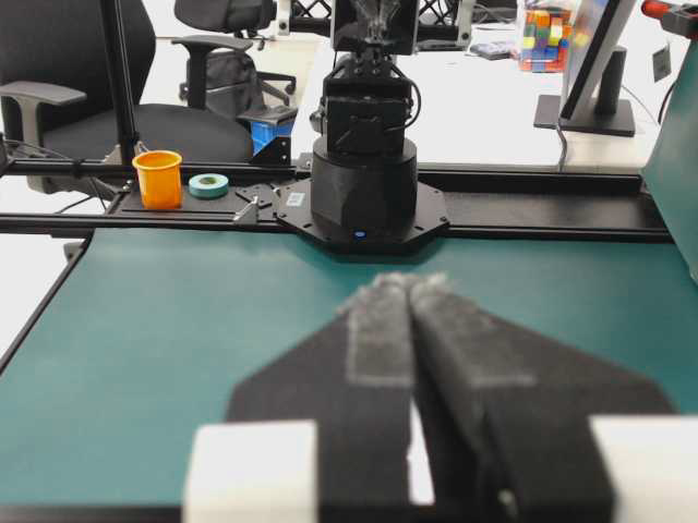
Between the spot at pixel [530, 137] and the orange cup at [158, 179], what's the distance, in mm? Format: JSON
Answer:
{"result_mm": 586}
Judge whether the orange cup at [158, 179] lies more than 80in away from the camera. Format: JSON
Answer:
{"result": false}
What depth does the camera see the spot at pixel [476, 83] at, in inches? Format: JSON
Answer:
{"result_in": 52.7}
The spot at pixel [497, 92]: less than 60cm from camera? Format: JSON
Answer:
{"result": false}
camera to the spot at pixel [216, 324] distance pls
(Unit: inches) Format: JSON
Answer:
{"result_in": 25.1}
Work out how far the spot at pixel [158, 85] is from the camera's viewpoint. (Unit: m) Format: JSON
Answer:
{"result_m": 2.527}
